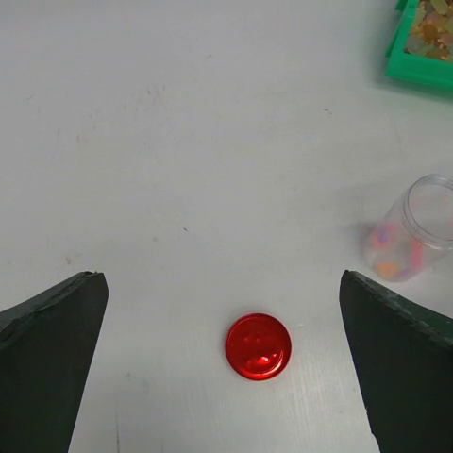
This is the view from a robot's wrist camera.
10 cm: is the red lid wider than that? no
